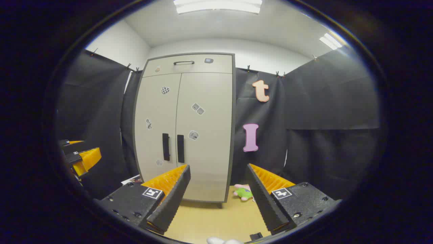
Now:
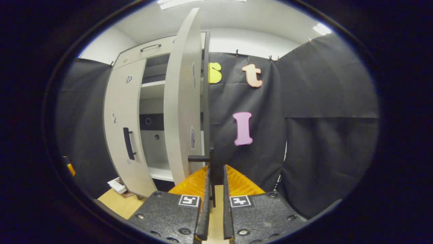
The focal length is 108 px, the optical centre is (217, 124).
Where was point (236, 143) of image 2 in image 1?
[244, 149]
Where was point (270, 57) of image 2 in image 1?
[277, 73]
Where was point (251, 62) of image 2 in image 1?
[261, 78]
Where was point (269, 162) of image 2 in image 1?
[271, 167]
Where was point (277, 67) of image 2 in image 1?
[282, 83]
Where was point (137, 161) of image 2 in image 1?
[169, 162]
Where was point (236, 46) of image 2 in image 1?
[247, 61]
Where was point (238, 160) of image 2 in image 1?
[245, 165]
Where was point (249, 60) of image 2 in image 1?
[258, 76]
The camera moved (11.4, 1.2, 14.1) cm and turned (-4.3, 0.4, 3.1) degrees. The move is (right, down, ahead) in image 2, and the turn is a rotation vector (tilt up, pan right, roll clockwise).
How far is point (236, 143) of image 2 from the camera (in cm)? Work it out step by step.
In image 1: (244, 149)
Lens distortion: too large to triangulate
Depth by eye ≈ 93.1 cm
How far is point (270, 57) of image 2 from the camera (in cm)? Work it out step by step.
In image 1: (277, 73)
Lens distortion: too large to triangulate
Depth by eye ≈ 91.6 cm
